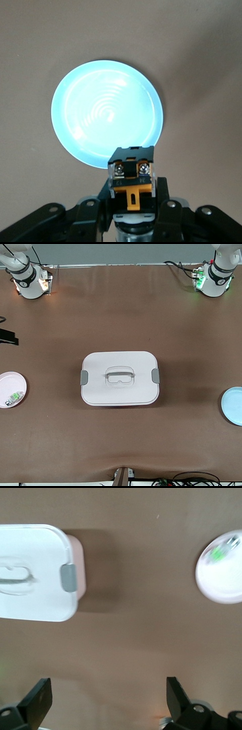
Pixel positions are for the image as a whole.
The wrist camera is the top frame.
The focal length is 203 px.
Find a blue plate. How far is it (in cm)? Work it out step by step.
Location: (107, 115)
Edge pixels: (56, 134), (153, 88)
Size in the image = √((153 - 56)² + (134 - 88)²) = 107 px
Real size ≈ 18.4 cm
Depth = focal length · real size / size in the image = 203 · 18.4 / 107 = 34.9 cm
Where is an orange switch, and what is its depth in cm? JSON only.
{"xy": [131, 174], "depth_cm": 12.8}
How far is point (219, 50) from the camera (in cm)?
32.1
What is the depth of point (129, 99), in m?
0.339
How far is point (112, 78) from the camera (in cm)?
32.9
